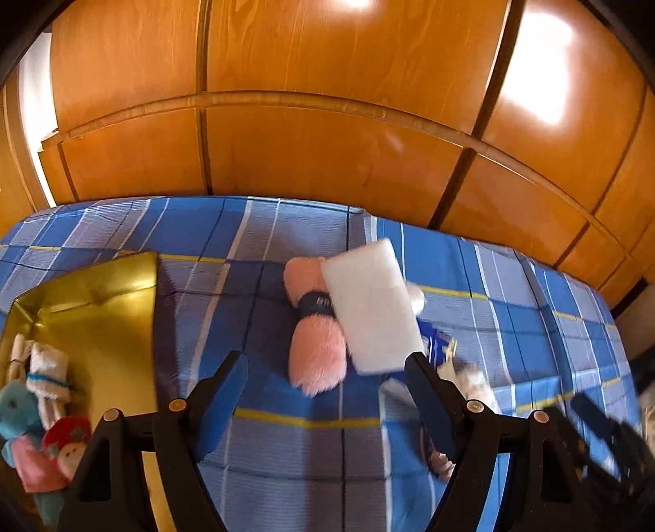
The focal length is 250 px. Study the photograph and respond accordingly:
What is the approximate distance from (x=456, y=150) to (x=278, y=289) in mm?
300

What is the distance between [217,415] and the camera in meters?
0.074

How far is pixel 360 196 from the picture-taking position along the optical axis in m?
0.354

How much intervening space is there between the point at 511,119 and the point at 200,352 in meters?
0.466

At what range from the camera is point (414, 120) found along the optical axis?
0.256 m

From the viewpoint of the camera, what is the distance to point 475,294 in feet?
0.941

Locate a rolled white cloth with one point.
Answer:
[51, 368]

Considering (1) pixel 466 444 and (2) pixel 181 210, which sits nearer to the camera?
(1) pixel 466 444

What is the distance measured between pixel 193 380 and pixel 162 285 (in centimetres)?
8.5

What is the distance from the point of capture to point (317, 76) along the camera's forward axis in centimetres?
22.0

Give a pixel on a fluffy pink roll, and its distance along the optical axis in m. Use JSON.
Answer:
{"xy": [315, 352], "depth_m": 0.175}

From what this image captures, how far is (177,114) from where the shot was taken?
245 mm

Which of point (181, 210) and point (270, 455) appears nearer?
point (270, 455)

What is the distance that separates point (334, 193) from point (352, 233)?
89mm

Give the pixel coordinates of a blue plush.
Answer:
(16,409)

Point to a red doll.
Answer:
(68,446)

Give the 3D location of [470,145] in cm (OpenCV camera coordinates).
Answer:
(20.2, -19.5, 26.9)

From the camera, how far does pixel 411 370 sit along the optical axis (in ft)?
0.338

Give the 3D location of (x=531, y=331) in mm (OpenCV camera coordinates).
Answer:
(296, 66, 270)

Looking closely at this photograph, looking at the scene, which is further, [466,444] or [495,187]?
[495,187]

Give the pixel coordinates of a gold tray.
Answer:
(98, 311)

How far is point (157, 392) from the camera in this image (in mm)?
122

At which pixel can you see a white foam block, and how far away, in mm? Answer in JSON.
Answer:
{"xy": [371, 311], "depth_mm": 175}
